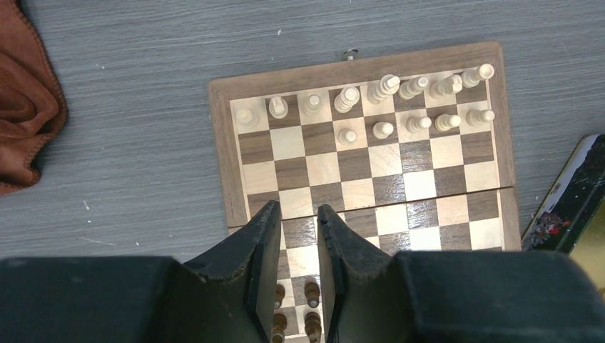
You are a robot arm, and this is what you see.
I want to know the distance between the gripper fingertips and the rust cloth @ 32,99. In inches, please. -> 12.6
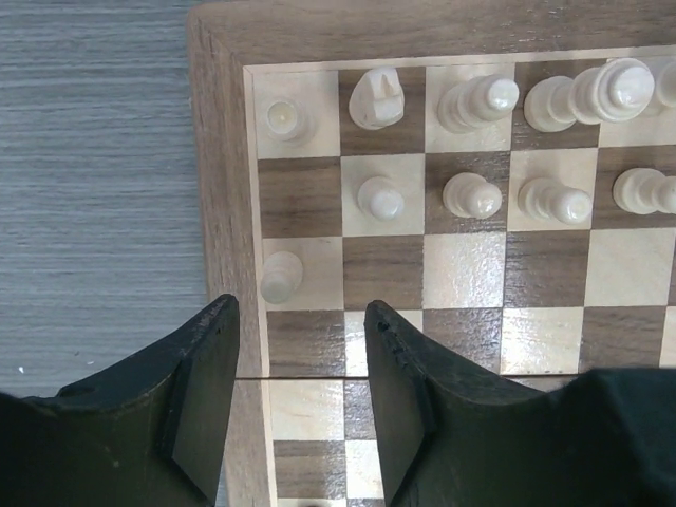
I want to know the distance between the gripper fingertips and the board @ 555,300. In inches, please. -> 4.0
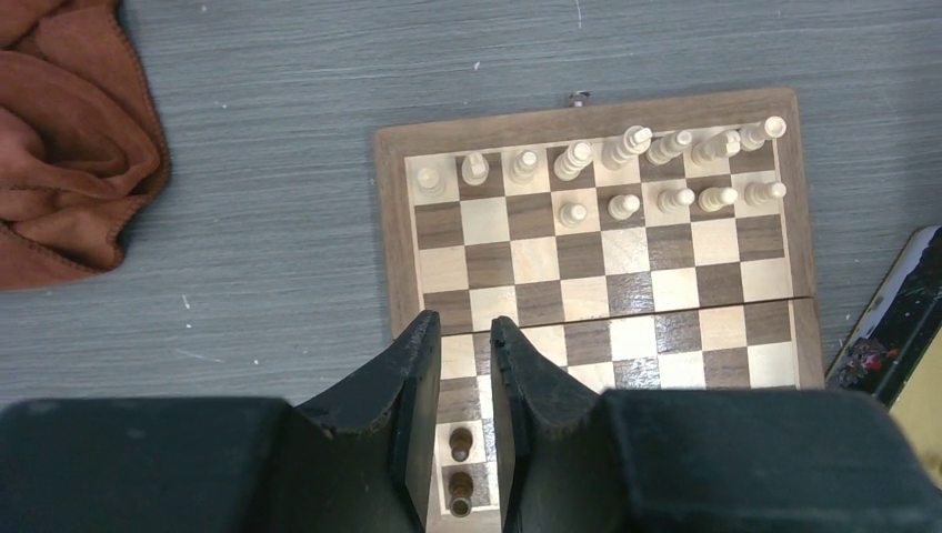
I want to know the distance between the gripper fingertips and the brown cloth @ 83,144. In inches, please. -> 13.3
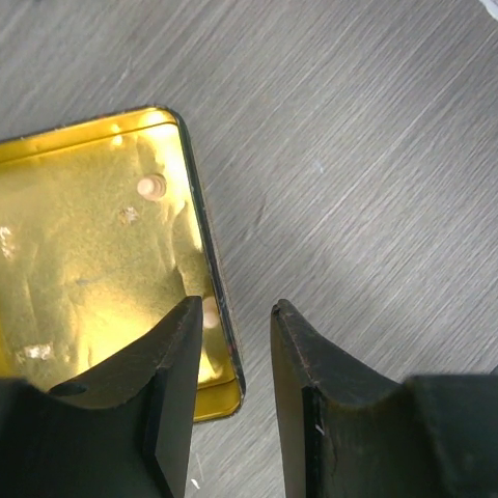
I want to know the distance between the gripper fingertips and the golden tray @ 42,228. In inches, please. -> 7.2
